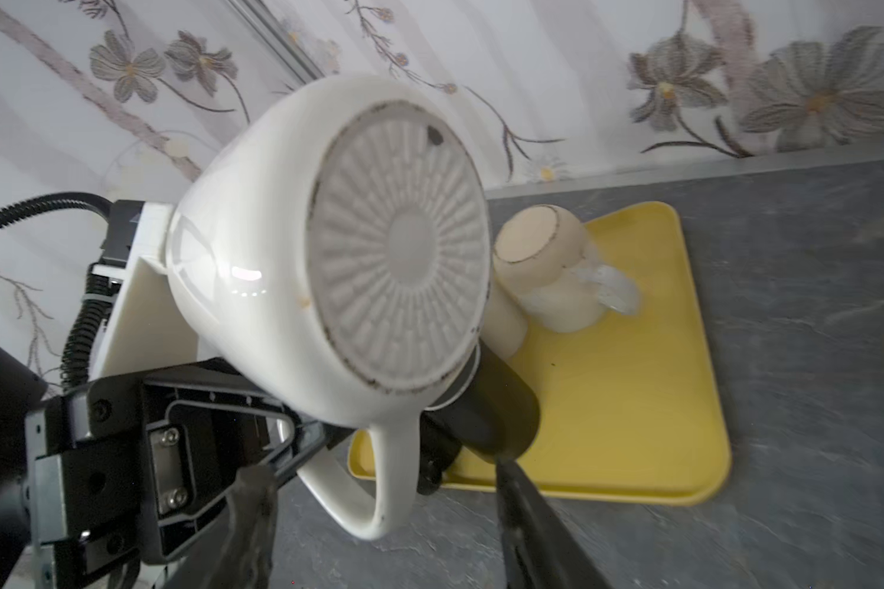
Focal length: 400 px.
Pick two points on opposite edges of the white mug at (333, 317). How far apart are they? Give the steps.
Real size ≈ 8.2 cm
Endpoints: (250, 378), (485, 206)
Size in pixels = √((485 − 250)² + (378 − 206)²) = 291 px
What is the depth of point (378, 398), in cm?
9.8
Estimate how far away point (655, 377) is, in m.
0.32
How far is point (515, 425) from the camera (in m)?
0.34
